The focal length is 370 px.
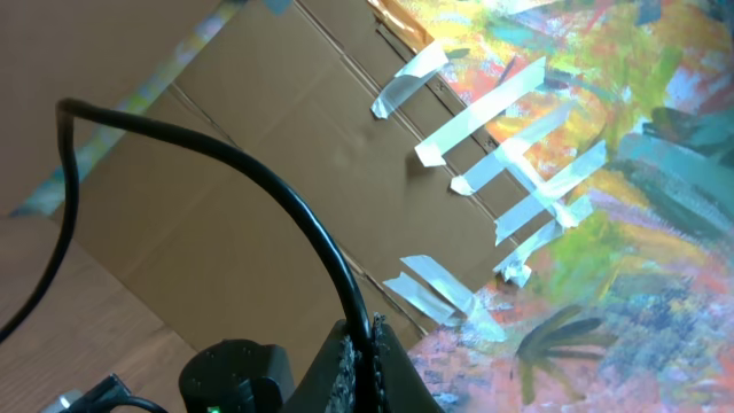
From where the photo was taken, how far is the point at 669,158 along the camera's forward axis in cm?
83.4

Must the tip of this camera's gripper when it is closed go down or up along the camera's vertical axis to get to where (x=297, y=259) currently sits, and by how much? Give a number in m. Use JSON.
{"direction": "down", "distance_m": 0.088}

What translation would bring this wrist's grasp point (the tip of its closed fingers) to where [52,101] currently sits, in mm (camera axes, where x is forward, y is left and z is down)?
(504, 512, -205)

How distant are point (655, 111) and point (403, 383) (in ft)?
3.31

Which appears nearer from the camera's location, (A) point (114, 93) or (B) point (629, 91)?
(A) point (114, 93)

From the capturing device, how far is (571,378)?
3.107ft

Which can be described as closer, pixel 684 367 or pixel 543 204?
pixel 543 204

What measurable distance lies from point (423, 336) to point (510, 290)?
0.24 meters

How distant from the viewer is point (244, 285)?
86.9 centimetres

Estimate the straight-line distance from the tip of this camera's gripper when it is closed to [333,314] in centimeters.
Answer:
82.9

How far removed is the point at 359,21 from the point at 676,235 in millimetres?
878

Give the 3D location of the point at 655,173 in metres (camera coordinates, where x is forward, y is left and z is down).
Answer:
(0.841, -0.655, -0.076)

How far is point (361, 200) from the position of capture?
0.84 m

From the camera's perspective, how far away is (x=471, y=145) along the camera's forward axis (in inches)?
32.24

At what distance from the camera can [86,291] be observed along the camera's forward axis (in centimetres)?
77.9

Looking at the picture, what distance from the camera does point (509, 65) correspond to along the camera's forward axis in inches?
31.19

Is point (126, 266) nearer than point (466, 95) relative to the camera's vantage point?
No

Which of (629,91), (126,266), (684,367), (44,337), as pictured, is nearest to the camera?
(44,337)

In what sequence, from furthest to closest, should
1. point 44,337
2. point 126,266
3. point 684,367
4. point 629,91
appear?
point 684,367 > point 126,266 > point 629,91 > point 44,337

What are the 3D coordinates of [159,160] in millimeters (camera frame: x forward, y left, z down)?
(811, 455, -103)

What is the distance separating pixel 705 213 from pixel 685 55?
36.3 centimetres

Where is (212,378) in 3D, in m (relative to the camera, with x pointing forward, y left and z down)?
(0.247, 0.104, 0.114)

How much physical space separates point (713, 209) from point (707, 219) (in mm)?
27

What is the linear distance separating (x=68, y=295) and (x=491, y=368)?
96.3 centimetres

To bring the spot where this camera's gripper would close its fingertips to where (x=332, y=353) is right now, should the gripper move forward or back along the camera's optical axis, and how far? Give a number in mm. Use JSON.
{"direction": "back", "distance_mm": 22}

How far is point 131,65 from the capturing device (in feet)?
2.24

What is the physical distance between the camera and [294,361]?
0.91m
